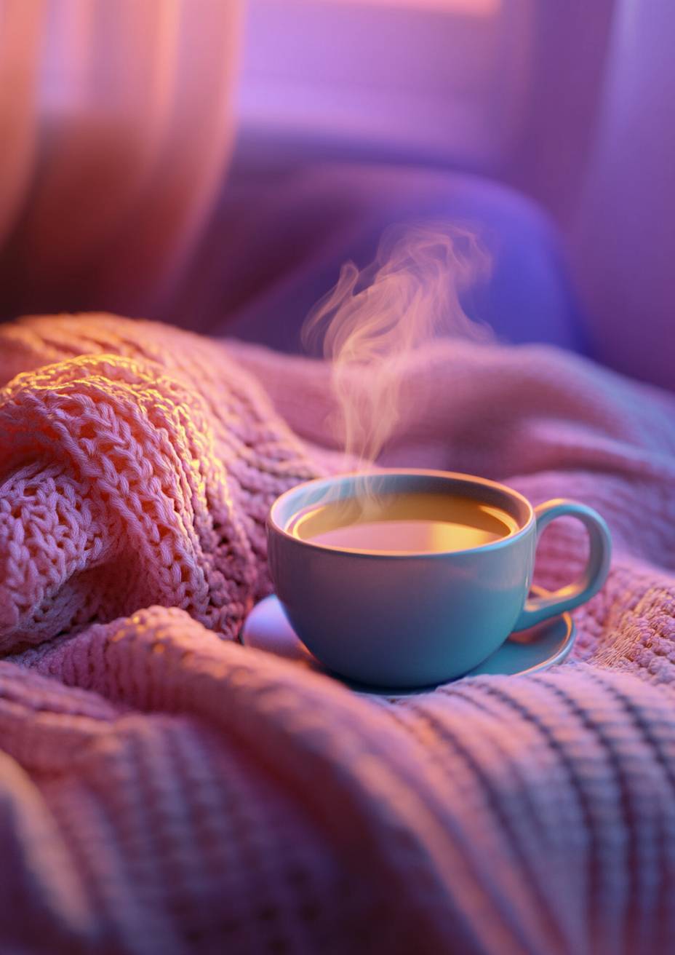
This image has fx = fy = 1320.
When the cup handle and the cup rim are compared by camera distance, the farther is the cup handle.
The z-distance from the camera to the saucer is 48.3 centimetres.
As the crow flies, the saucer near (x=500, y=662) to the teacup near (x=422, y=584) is 5.8 centimetres.
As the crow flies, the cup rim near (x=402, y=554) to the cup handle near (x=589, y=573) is 10.2 centimetres.
